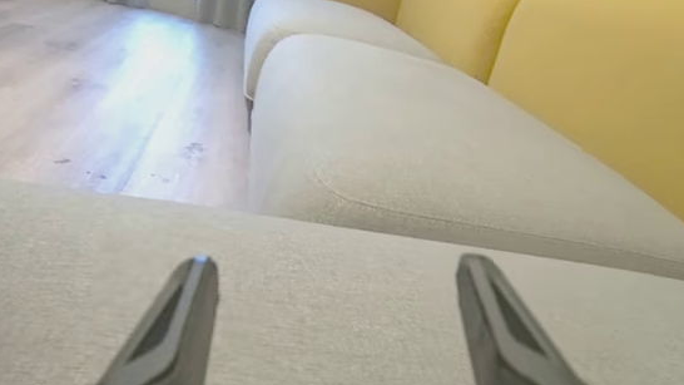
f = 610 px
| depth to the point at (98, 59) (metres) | 2.24 |
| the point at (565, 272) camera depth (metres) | 0.48 |
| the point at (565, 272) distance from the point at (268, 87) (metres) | 0.90 |
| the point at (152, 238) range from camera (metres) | 0.37 |
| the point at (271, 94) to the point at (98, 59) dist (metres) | 1.34 |
